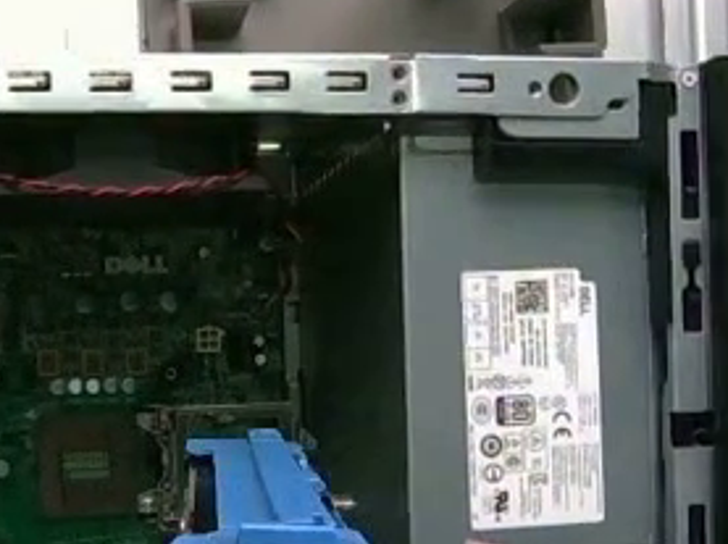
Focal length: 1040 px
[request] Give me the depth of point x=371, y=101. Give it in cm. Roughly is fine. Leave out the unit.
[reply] 30
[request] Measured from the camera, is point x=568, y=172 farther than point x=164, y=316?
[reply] nope
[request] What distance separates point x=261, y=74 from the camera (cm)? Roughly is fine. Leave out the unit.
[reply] 29
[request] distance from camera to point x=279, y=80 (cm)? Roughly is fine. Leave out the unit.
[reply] 29
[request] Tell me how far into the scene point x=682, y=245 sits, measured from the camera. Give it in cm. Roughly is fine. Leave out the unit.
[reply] 33
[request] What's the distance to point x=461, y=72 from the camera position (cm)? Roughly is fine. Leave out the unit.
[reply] 31
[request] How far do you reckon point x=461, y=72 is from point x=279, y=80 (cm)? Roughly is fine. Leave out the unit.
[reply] 5
